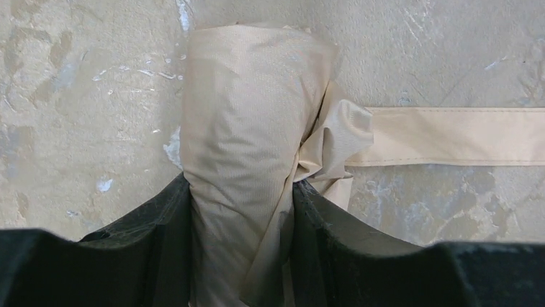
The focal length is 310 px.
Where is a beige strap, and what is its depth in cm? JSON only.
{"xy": [492, 137], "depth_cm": 15.7}
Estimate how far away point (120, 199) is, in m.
0.170
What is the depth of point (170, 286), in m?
0.093
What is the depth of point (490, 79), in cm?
15.2
